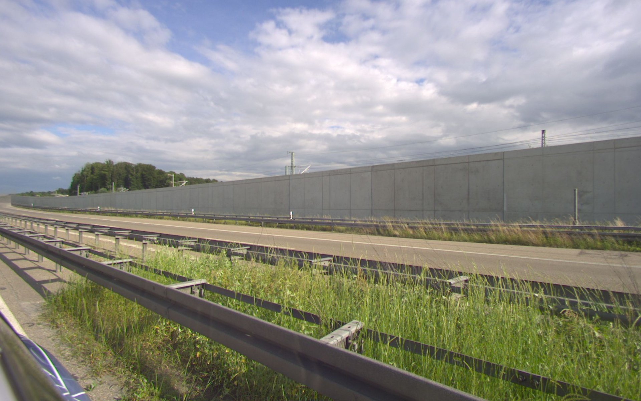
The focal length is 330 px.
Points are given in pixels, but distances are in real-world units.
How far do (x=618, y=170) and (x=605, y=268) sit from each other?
43.6 ft

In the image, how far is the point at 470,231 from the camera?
57.3 feet

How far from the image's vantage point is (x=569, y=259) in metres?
10.3

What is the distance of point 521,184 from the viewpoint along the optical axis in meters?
21.0

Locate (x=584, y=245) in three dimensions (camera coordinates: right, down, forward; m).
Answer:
(11.33, 1.89, 14.05)

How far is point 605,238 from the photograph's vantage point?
13.8 meters

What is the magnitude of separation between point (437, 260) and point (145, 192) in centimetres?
5676

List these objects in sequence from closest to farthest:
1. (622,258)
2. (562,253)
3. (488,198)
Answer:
(622,258) < (562,253) < (488,198)

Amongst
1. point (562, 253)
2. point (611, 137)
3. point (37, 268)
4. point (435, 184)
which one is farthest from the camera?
point (435, 184)

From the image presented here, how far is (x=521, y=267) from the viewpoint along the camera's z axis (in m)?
8.67

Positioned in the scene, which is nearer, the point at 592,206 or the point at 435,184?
the point at 592,206

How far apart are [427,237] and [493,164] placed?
7.89m

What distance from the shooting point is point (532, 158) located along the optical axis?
20611mm

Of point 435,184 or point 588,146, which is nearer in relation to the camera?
point 588,146

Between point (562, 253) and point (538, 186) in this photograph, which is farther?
point (538, 186)

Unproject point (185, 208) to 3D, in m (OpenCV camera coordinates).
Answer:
(-18.82, 1.27, 48.27)

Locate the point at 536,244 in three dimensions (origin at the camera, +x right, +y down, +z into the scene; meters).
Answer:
(9.97, 1.99, 15.06)

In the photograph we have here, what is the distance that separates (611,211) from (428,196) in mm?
10256

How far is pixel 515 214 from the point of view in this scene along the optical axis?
21143 mm

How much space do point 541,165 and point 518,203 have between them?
2.55 metres

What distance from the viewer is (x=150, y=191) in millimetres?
55272

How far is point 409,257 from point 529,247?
277 inches

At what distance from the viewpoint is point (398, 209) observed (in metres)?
26.6
